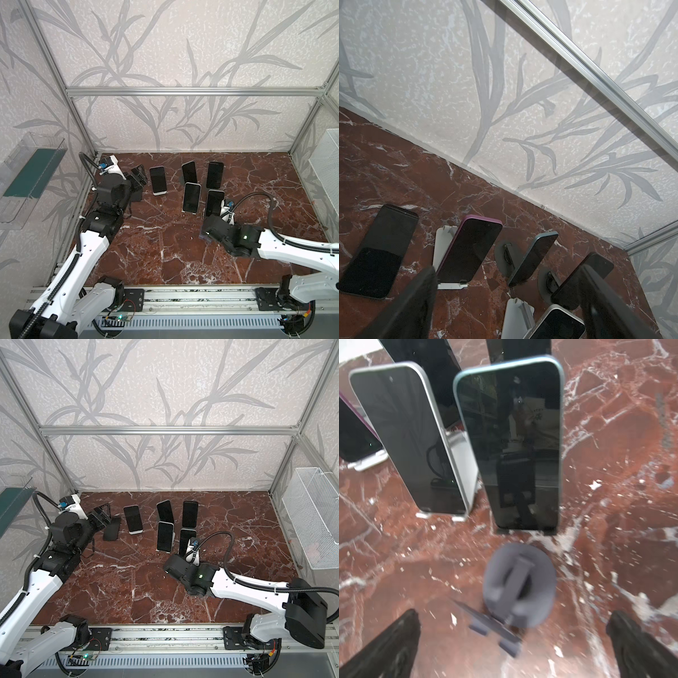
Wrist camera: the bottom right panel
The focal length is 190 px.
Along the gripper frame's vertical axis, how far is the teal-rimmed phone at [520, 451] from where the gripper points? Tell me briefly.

2.3 in up relative to the gripper axis.

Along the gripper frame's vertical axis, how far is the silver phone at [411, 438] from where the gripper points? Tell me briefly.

2.5 in up relative to the gripper axis.

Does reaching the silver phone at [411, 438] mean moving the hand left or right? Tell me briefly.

Looks like left.

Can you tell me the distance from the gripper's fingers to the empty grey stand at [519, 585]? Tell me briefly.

My estimate: 4.2 in.

